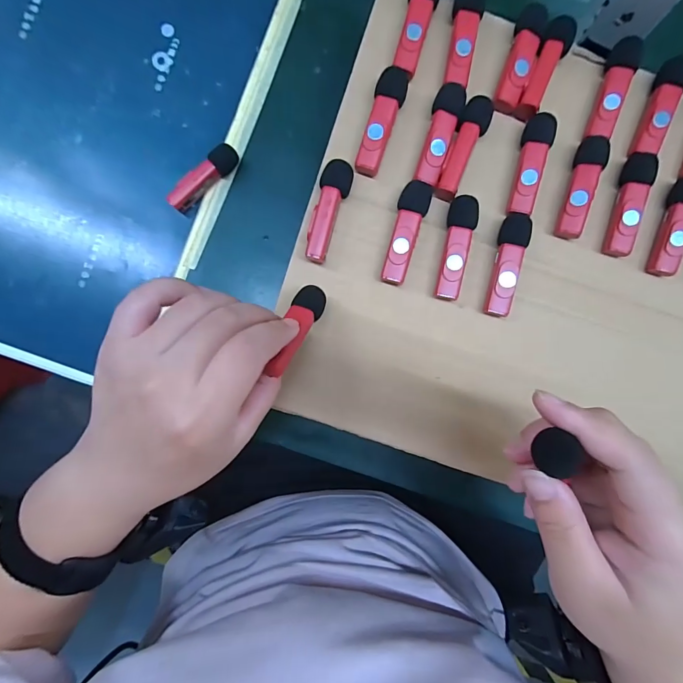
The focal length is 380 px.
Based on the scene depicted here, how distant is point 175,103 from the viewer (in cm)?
31.9

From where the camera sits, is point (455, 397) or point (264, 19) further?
point (264, 19)

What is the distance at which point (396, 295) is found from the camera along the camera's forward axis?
257mm

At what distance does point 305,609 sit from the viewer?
0.765ft

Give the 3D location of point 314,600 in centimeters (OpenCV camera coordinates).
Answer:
(-1.7, 16.7, 24.6)

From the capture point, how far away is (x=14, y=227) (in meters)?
0.312

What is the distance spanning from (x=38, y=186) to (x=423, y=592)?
43.7 cm

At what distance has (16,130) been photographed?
1.027 ft

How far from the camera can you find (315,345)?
0.255 m

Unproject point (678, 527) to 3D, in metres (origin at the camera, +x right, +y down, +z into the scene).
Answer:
(0.134, 0.074, 0.149)

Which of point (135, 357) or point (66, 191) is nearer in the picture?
point (135, 357)

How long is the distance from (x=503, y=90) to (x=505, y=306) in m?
0.139

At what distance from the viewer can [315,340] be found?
255mm

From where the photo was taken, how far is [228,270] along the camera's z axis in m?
0.324

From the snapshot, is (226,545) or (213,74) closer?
(213,74)

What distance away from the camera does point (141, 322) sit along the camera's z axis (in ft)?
0.617

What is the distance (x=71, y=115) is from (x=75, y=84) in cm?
2.5

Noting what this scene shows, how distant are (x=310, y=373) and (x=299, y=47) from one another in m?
0.273

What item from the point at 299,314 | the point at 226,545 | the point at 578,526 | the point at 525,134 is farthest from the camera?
the point at 226,545

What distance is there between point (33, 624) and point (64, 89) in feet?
1.242

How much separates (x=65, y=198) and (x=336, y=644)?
371 mm

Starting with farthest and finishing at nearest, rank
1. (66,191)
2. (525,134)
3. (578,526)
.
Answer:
(66,191)
(525,134)
(578,526)

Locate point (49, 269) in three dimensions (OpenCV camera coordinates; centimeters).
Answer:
(-23.4, -5.7, 31.4)
